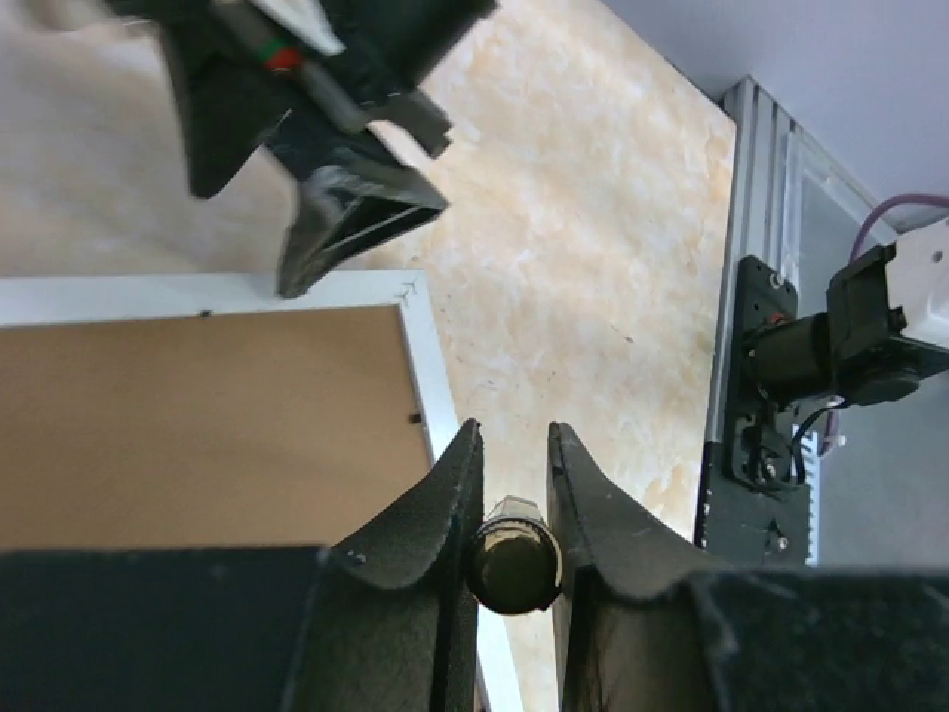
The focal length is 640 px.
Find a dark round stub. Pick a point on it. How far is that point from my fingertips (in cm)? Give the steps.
Where the fingertips would meet: pixel (519, 439), depth ≈ 14.9 cm
Dark round stub: pixel (515, 555), depth ≈ 9.7 cm
Ahead = object depth - fingertip depth = 9.7 - 14.9 = -5.2 cm
Right of the fingertips ≈ -0.1 cm
Down from the fingertips ≈ 1.1 cm
Straight-line distance = √(ahead² + right² + down²) = √((-5.2)² + (-0.1)² + 1.1²) = 5.3 cm
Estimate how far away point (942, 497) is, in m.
0.642
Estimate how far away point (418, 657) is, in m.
0.070
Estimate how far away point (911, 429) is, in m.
0.642
